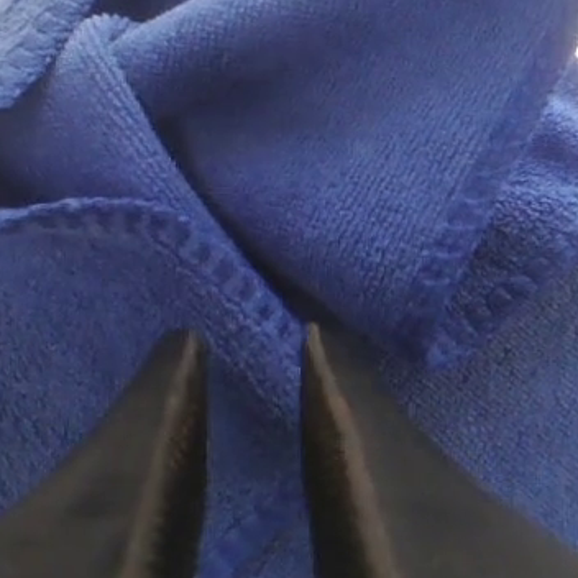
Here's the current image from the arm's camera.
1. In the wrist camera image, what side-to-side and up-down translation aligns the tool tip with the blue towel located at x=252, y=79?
Right 0.0 cm, up 3.8 cm.
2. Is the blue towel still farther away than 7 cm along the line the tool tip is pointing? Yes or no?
No.
